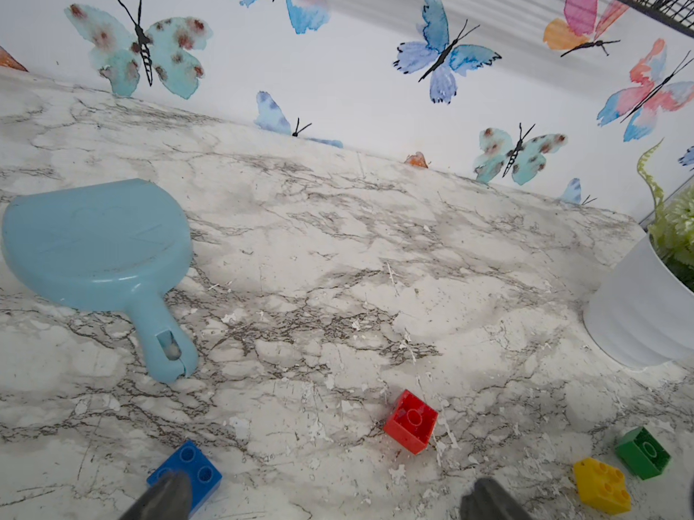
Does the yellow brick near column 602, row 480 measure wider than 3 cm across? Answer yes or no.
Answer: Yes.
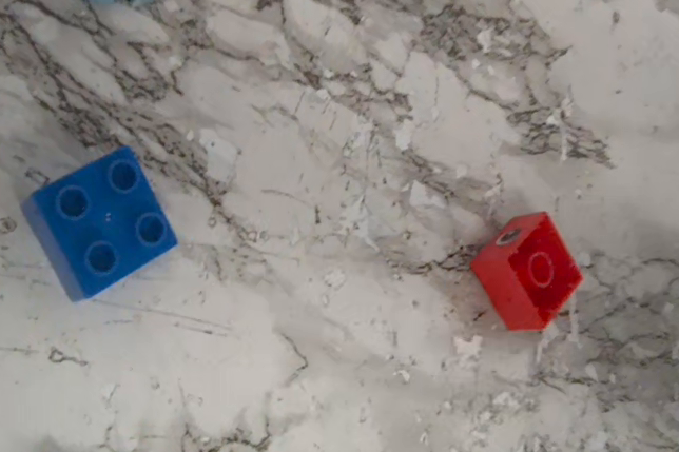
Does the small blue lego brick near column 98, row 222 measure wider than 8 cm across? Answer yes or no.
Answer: No.
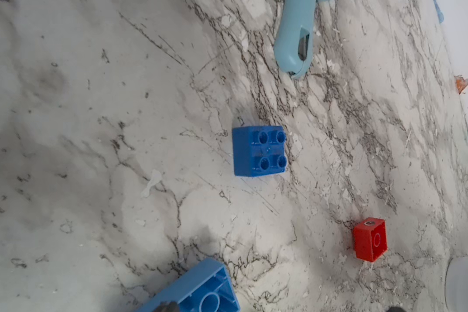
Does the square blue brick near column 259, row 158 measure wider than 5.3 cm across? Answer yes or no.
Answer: No.
